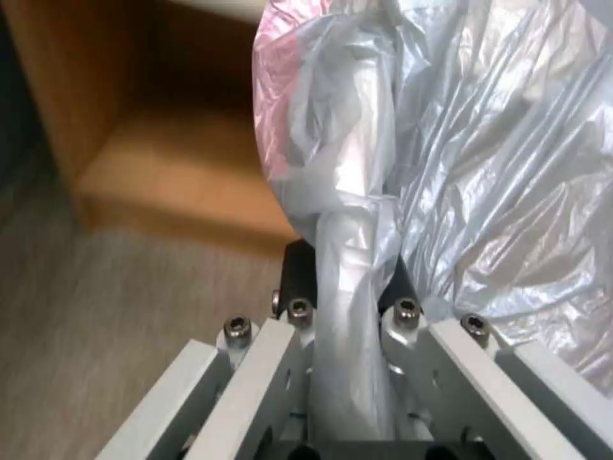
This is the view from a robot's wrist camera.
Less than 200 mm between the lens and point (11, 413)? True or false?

false

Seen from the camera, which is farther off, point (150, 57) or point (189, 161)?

point (150, 57)

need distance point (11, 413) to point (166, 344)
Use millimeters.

153 mm

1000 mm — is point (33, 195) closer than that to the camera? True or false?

true

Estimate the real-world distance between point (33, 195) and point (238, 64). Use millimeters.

366 mm

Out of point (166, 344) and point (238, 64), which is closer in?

point (166, 344)

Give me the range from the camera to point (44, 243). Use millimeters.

420 mm

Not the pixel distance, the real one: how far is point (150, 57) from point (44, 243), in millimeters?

290 mm

